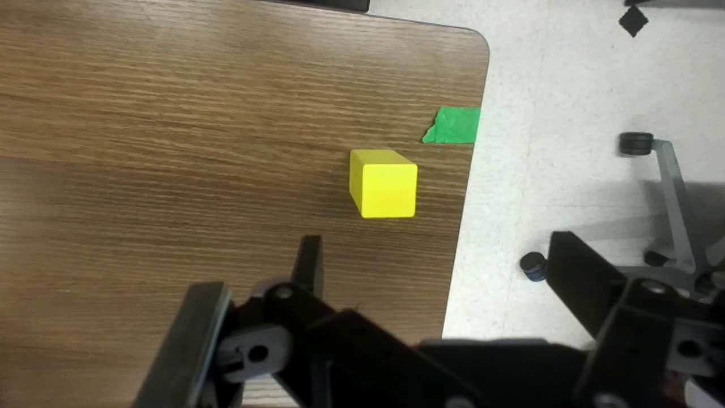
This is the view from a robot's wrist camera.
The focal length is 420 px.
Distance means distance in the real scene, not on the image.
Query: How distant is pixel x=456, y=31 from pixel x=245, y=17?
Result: about 132 millimeters
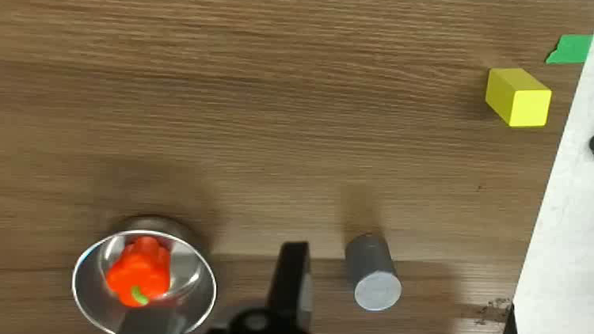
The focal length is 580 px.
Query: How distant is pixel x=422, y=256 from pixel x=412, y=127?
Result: about 147 millimeters
